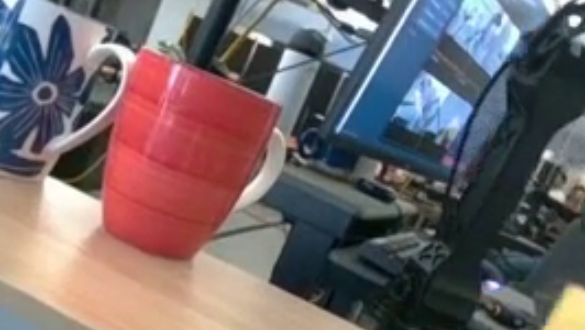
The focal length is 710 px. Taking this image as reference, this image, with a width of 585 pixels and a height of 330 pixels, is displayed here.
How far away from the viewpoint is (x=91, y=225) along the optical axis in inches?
16.11

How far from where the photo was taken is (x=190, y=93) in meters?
0.381

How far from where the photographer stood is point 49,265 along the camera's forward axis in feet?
1.027

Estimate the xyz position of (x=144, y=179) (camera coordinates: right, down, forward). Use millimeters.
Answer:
(-83, 8, 390)

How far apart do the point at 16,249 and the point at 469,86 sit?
1048 millimetres

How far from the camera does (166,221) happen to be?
0.399m

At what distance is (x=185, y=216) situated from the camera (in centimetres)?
40.3

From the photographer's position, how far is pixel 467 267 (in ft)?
2.400

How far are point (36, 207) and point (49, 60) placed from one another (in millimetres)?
91

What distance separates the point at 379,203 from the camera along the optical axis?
47.83 inches

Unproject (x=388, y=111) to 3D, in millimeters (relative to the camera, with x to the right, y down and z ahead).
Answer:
(133, -74, 1059)

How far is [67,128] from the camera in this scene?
1.478 feet

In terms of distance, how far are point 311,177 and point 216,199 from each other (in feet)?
2.541

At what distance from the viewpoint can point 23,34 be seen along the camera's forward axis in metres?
0.411

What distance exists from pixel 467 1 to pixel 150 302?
35.47 inches

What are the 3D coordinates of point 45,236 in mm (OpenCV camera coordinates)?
(-126, 36, 350)
